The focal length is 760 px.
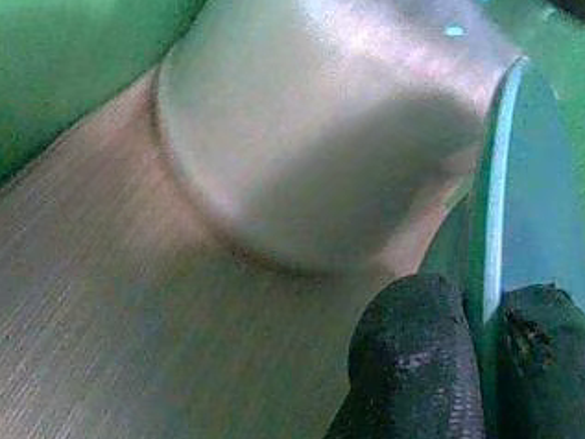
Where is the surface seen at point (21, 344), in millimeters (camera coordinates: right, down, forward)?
(-73, 34, 218)

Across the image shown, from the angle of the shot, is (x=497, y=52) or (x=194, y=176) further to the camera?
(x=194, y=176)

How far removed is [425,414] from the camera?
64mm

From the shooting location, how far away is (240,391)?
0.807ft

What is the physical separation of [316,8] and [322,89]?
24 millimetres

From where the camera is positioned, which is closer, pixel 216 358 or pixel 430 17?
pixel 430 17

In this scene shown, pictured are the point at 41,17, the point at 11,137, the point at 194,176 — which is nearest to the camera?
the point at 41,17

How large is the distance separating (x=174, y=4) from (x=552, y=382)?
20.9cm

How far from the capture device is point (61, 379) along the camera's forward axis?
0.22m

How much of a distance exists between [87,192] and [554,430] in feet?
0.69

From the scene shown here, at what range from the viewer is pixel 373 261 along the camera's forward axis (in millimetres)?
297

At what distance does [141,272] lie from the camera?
0.25 m

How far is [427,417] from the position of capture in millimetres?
64

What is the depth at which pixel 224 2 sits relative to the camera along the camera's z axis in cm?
25.1

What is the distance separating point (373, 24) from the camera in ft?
0.70

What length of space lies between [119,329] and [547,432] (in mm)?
188

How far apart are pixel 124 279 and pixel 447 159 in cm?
10.9

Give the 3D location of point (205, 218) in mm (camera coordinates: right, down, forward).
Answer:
(-30, 0, 273)

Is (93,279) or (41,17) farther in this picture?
(93,279)

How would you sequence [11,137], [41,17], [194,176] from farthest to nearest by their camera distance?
[194,176], [11,137], [41,17]

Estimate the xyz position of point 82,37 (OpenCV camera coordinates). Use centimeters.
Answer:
(-5.3, -4.7, 20.8)

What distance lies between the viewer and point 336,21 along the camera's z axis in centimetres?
21.7
